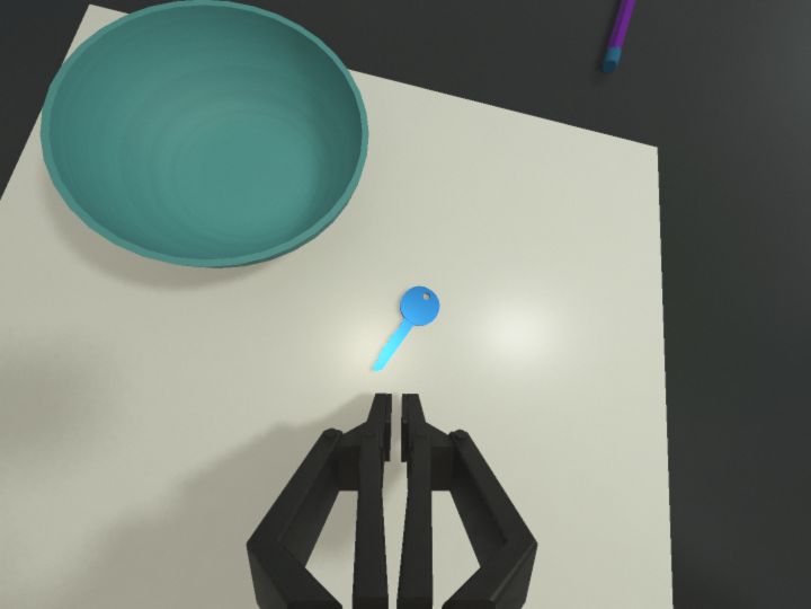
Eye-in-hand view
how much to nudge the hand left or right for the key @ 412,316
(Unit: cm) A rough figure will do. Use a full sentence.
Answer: With respect to the gripper tips, the lateral displacement of the key @ 412,316 is 1 centimetre right.
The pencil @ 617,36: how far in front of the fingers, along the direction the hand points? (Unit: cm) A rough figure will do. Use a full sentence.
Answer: The along-axis distance from the fingertips to the pencil @ 617,36 works out to 13 centimetres.
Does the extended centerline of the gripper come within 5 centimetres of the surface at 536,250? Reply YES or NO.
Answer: NO
